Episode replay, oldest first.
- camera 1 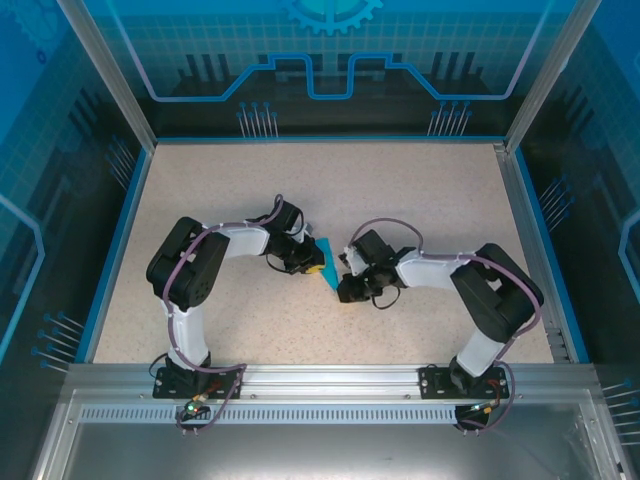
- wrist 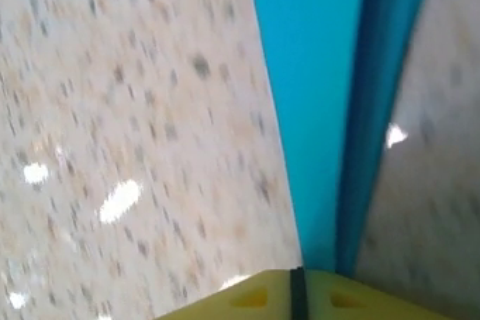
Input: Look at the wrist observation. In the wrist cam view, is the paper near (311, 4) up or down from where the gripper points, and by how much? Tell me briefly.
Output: About 4.8cm up.
